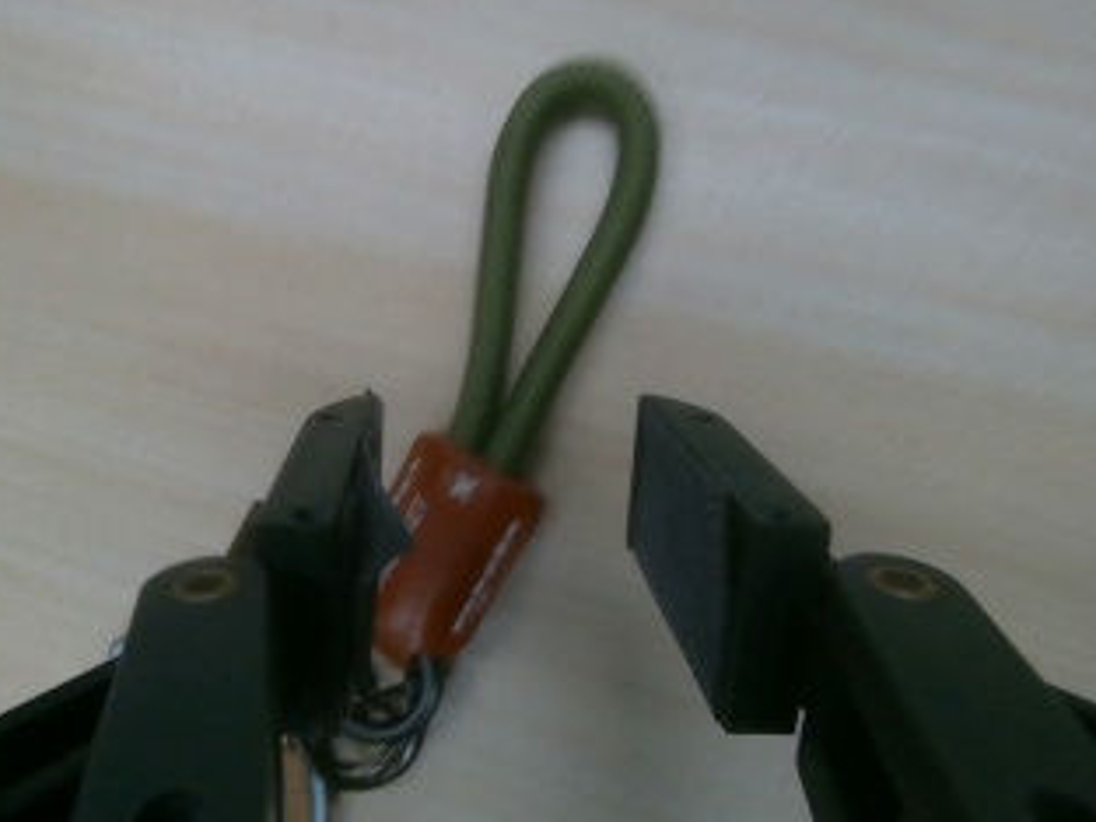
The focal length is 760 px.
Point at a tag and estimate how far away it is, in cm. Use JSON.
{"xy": [470, 512], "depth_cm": 12.6}
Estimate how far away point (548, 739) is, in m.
0.138
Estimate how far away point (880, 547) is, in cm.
12.1
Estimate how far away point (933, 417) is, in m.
0.117
